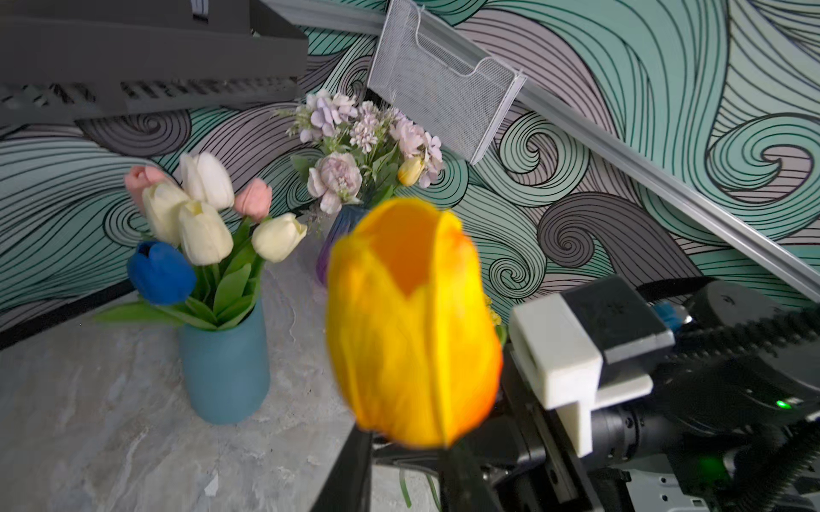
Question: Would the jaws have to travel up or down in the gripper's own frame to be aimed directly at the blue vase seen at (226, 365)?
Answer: down

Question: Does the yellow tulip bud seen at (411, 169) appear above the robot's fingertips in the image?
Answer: yes

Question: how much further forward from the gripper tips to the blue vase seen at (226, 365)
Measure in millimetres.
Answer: 156 millimetres

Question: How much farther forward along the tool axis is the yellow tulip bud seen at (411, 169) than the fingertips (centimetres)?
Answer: 37.7 centimetres

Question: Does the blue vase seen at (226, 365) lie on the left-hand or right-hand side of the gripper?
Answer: left

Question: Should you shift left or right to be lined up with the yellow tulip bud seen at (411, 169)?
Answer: right

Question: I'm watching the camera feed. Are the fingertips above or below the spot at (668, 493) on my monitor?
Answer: above

